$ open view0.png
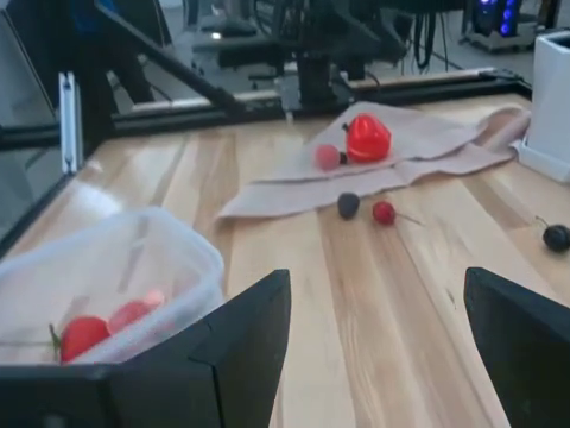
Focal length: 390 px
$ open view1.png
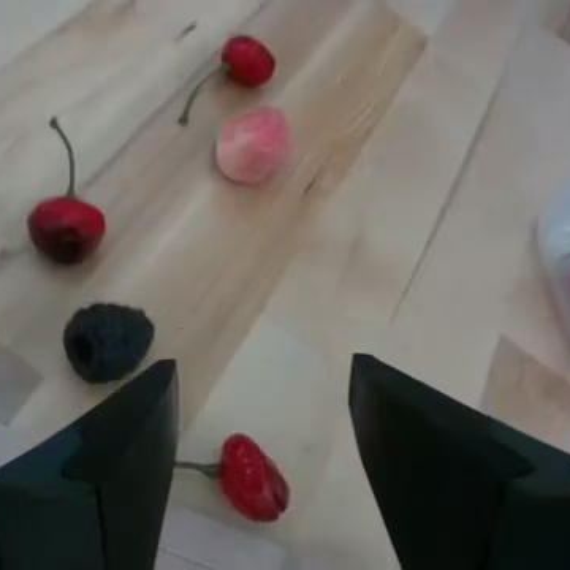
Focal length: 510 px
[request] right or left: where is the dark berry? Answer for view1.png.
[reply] Left.
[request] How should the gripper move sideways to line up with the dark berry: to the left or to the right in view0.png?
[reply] Right.
